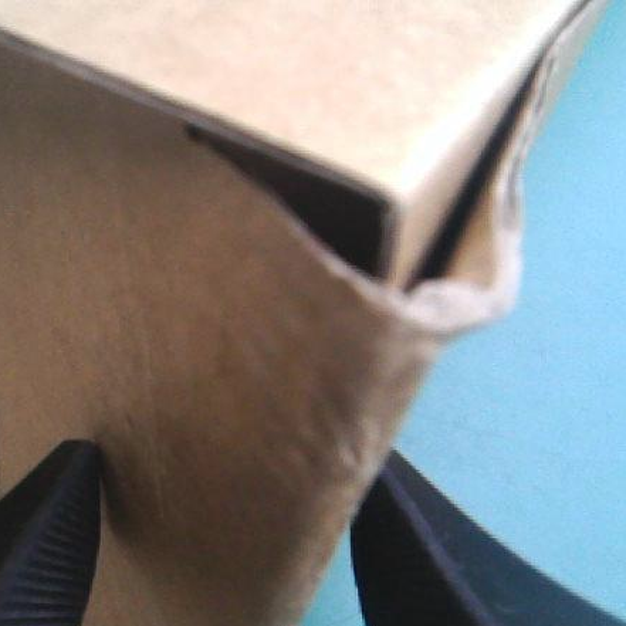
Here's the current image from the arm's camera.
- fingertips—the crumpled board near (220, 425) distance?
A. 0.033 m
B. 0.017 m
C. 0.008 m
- A
